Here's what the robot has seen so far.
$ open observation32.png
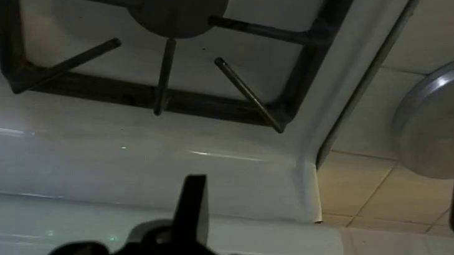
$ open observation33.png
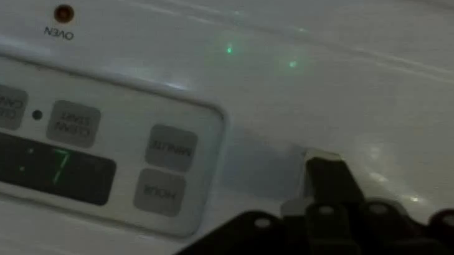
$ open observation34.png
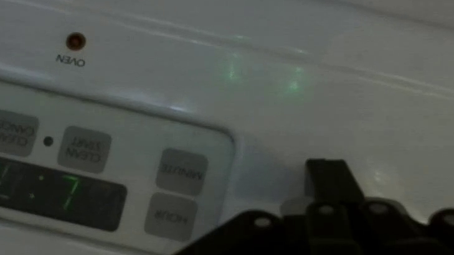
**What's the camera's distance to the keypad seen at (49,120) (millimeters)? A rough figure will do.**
186 millimeters

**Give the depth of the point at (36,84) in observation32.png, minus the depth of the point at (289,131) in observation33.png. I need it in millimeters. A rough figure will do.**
194 millimeters

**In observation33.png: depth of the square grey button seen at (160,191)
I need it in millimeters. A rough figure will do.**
181 millimeters

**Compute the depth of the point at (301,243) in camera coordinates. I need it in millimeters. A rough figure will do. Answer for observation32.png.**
376 millimeters

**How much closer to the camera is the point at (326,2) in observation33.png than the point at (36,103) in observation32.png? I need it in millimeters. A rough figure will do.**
233 millimeters

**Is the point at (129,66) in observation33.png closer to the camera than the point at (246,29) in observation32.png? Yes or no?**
Yes

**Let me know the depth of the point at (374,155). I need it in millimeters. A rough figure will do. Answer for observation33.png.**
179 millimeters

